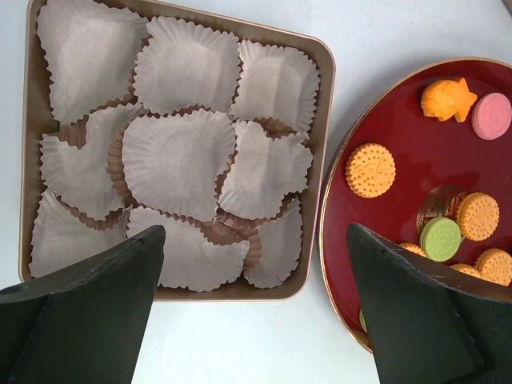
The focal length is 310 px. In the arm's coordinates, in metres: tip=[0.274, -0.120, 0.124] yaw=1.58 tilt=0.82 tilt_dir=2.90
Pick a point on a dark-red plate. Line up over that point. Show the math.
Dark-red plate: at (443, 162)
Going straight down, the gripper lands at: (224, 204)
Offset right in the image ≈ 0.217 m
Offset up in the image ≈ 0.032 m
Image right, in the arm's axes = (cos(yaw), sin(yaw)) = (cos(1.58), sin(1.58)) = (-0.009, 1.000)
Image up, in the arm's axes = (-sin(yaw), cos(yaw)) = (-1.000, -0.009)
Move = offset right × image right + offset up × image up = 0.217 × (-0.009, 1.000) + 0.032 × (-1.000, -0.009) = (-0.034, 0.217) m
New position = tip + move = (0.274, -0.120) + (-0.034, 0.217) = (0.240, 0.097) m
Length of the move = √((-0.034)² + 0.217²) = 0.220 m
Lined up to begin with (within 0.02 m)? 0.220 ≥ 0.02, so no
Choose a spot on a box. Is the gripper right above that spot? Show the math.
Box: at (38, 120)
Going straight down, the gripper lands at: (224, 204)
Offset right in the image ≈ -0.116 m
Offset up in the image ≈ 0.059 m
Image right, in the arm's axes = (cos(yaw), sin(yaw)) = (cos(1.58), sin(1.58)) = (-0.009, 1.000)
Image up, in the arm's axes = (-sin(yaw), cos(yaw)) = (-1.000, -0.009)
Move = offset right × image right + offset up × image up = -0.116 × (-0.009, 1.000) + 0.059 × (-1.000, -0.009) = (-0.058, -0.117) m
New position = tip + move = (0.274, -0.120) + (-0.058, -0.117) = (0.216, -0.237) m
Length of the move = √((-0.058)² + (-0.117)²) = 0.131 m
Lined up (within 0.02 m)? 0.131 ≥ 0.02, so no
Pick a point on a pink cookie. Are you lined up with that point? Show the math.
Pink cookie: at (491, 120)
Going straight down, the gripper lands at: (224, 204)
Offset right in the image ≈ 0.267 m
Offset up in the image ≈ 0.073 m
Image right, in the arm's axes = (cos(yaw), sin(yaw)) = (cos(1.58), sin(1.58)) = (-0.009, 1.000)
Image up, in the arm's axes = (-sin(yaw), cos(yaw)) = (-1.000, -0.009)
Move = offset right × image right + offset up × image up = 0.267 × (-0.009, 1.000) + 0.073 × (-1.000, -0.009) = (-0.075, 0.266) m
New position = tip + move = (0.274, -0.120) + (-0.075, 0.266) = (0.199, 0.146) m
Length of the move = √((-0.075)² + 0.266²) = 0.276 m
Lined up (within 0.02 m)? 0.276 ≥ 0.02, so no
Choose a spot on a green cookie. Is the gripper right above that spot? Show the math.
Green cookie: at (440, 239)
Going straight down, the gripper lands at: (224, 204)
Offset right in the image ≈ 0.213 m
Offset up in the image ≈ -0.045 m
Image right, in the arm's axes = (cos(yaw), sin(yaw)) = (cos(1.58), sin(1.58)) = (-0.009, 1.000)
Image up, in the arm's axes = (-sin(yaw), cos(yaw)) = (-1.000, -0.009)
Move = offset right × image right + offset up × image up = 0.213 × (-0.009, 1.000) + (-0.045) × (-1.000, -0.009) = (0.043, 0.213) m
New position = tip + move = (0.274, -0.120) + (0.043, 0.213) = (0.317, 0.093) m
Length of the move = √(0.043² + 0.213²) = 0.217 m
Lined up (within 0.02 m)? 0.217 ≥ 0.02, so no
